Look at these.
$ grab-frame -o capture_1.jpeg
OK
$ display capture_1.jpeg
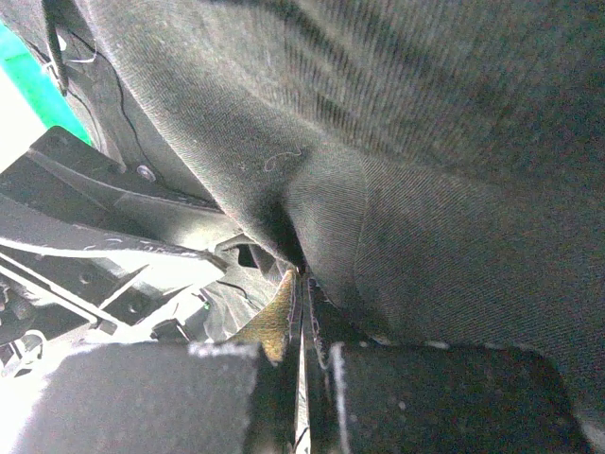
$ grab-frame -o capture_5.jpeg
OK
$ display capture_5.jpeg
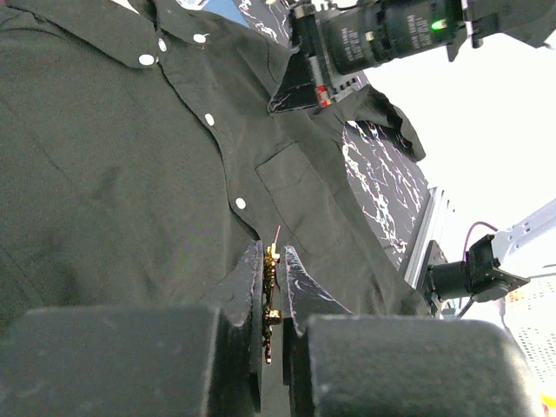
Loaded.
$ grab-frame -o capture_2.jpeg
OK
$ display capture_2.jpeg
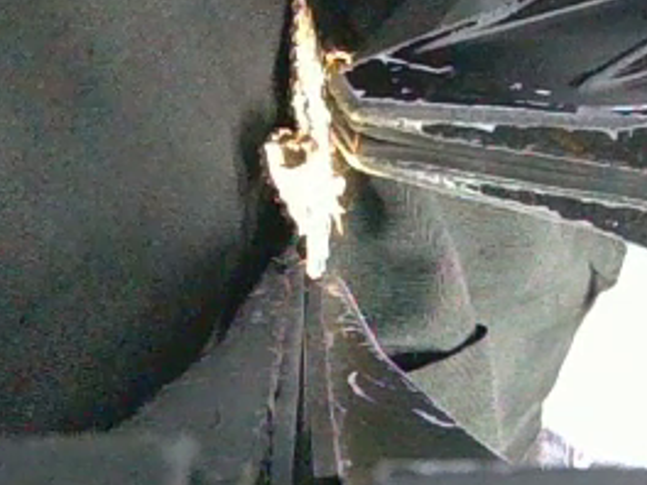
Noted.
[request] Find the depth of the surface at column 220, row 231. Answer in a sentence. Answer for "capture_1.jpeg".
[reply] From the lens, the surface at column 220, row 231 is about 0.194 m away.
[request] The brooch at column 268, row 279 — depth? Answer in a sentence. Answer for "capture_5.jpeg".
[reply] The z-distance from the camera to the brooch at column 268, row 279 is 0.126 m.
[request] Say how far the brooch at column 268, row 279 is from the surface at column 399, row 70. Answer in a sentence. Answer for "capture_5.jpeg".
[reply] The brooch at column 268, row 279 and the surface at column 399, row 70 are 0.746 m apart.
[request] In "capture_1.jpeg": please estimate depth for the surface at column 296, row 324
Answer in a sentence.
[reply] Along the camera's viewing axis, the surface at column 296, row 324 is 0.101 m out.
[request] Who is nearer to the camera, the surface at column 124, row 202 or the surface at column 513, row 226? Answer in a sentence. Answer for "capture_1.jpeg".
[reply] Between the surface at column 124, row 202 and the surface at column 513, row 226, the lens is nearest to the surface at column 513, row 226.
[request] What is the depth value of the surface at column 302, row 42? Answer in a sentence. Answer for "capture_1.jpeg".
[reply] The distance from the camera to the surface at column 302, row 42 comes out to 0.069 m.
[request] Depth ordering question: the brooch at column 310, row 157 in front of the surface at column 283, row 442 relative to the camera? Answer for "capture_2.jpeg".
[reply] No
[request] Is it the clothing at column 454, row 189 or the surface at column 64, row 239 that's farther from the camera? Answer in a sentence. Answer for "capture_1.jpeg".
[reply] Of the pair the clothing at column 454, row 189 and the surface at column 64, row 239, the one farther out is the surface at column 64, row 239.
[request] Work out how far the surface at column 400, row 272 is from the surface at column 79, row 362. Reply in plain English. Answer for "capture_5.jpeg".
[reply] Straight-line distance, the surface at column 400, row 272 to the surface at column 79, row 362: 0.584 m.
